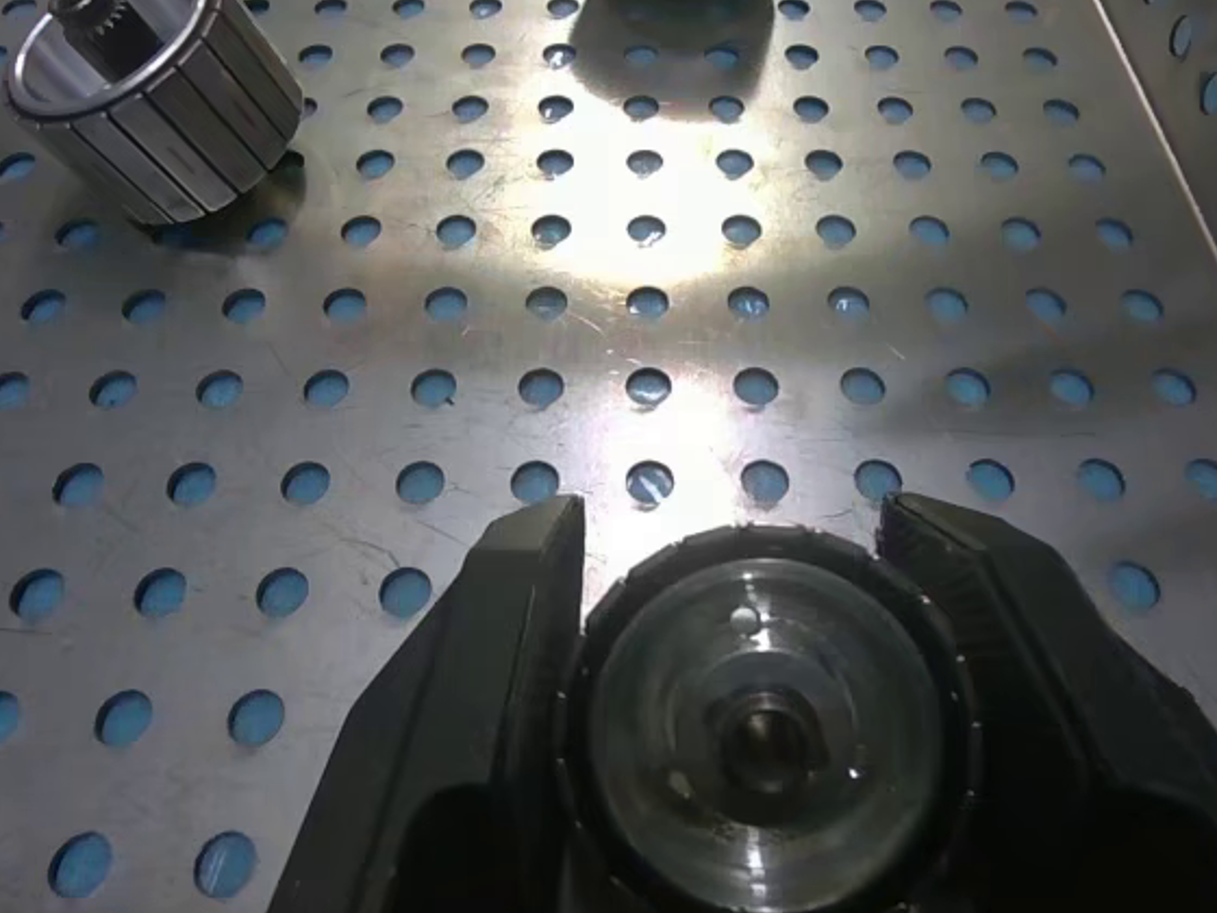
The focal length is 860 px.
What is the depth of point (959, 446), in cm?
11.5
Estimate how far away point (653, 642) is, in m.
0.078
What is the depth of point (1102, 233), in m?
0.134
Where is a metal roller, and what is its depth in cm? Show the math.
Position in the image: (148, 81)
Edges: (59, 158), (248, 18)
Size in the image = √((248 − 59)² + (158 − 18)²) = 235 px
Real size ≈ 3.4 cm
Distance from the camera = focal length × real size ÷ size in the image = 860 × 3.4 ÷ 235 = 12.4 cm
